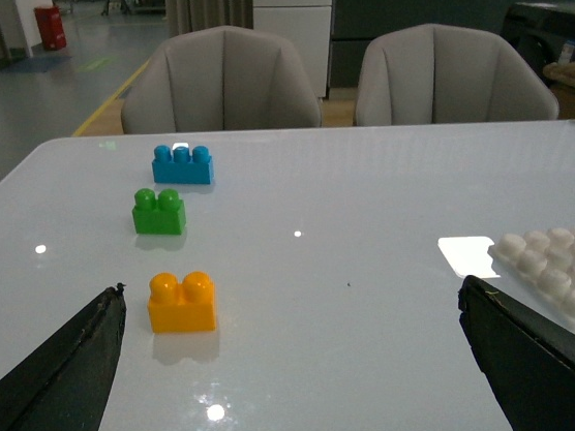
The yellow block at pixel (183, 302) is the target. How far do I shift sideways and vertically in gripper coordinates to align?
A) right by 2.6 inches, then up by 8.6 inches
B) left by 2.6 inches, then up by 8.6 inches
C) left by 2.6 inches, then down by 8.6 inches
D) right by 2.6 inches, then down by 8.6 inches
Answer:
C
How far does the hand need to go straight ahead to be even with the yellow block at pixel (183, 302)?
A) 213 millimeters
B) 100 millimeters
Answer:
A
